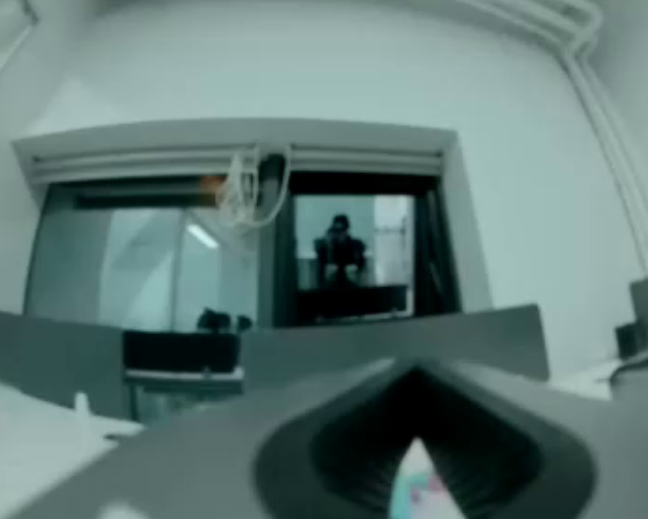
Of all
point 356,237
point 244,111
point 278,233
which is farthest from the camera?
point 356,237

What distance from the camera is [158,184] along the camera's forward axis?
4.767 ft

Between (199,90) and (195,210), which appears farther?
(195,210)

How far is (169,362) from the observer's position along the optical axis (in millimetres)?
1363

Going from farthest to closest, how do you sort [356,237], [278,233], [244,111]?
1. [356,237]
2. [278,233]
3. [244,111]

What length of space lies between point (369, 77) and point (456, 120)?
43.0 cm

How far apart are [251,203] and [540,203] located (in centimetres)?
120.2

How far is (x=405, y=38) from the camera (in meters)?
1.16

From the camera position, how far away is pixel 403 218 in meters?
1.47

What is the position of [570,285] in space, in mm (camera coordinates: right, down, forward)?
(962, 139, 849)

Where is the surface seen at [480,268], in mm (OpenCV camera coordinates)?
(551, 46, 904)

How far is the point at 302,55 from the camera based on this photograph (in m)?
1.10

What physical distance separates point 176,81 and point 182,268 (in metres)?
0.86

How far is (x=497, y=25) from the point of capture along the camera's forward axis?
1.24 m

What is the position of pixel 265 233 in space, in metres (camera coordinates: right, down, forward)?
(-0.234, -0.100, 1.147)

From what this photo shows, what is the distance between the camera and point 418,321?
66.5 centimetres

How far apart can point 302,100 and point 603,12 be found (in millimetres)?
2350

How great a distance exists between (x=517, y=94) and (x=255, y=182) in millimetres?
1398

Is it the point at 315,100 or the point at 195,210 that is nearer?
the point at 315,100

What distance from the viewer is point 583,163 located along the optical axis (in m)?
1.00

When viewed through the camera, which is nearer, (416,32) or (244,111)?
(244,111)

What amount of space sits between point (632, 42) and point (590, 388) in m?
2.23

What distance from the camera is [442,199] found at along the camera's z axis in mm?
1186
